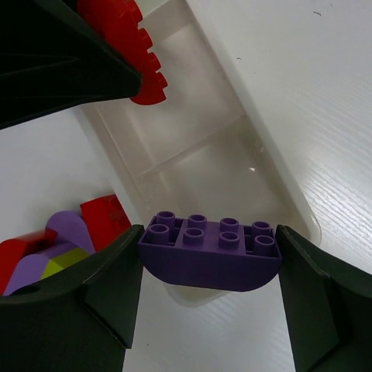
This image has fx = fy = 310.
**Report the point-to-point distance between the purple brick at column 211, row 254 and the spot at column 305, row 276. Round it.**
Best guess: 4 centimeters.

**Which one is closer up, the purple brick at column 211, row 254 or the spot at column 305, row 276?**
It's the spot at column 305, row 276.

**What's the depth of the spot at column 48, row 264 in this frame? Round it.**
The camera is 21 centimeters from the spot at column 48, row 264.

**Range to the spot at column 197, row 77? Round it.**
Approximately 23 centimeters.

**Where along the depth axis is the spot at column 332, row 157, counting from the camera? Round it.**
I'd estimate 21 centimeters.

